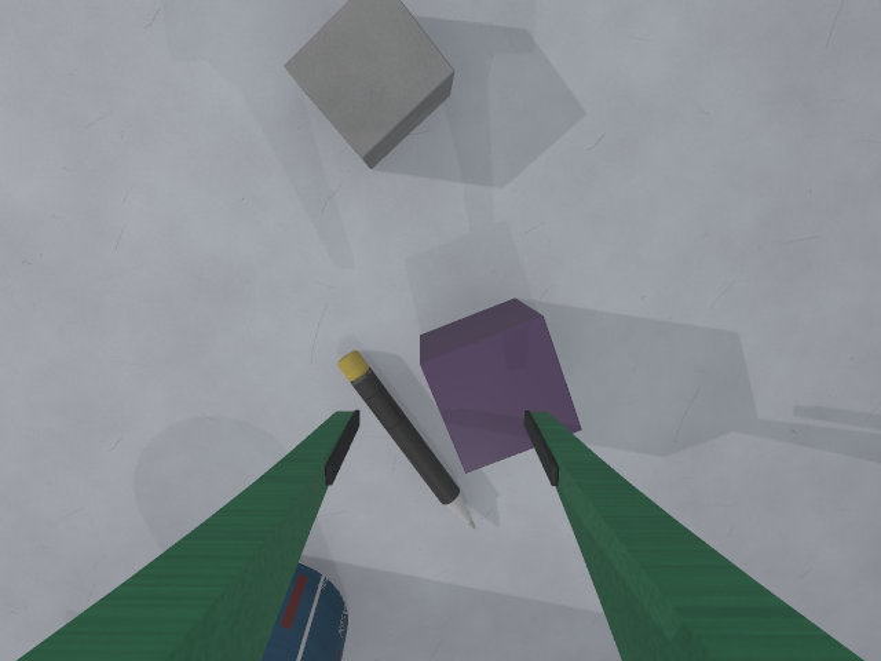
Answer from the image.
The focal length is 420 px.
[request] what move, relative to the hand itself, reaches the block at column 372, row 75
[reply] 2.4 cm to the left / 11.0 cm up / 3.2 cm forward
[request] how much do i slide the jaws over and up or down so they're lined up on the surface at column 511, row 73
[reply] 2.8 cm to the right / 12.1 cm up
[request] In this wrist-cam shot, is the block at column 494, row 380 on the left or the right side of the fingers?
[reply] right
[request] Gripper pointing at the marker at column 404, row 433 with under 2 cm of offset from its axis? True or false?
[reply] false
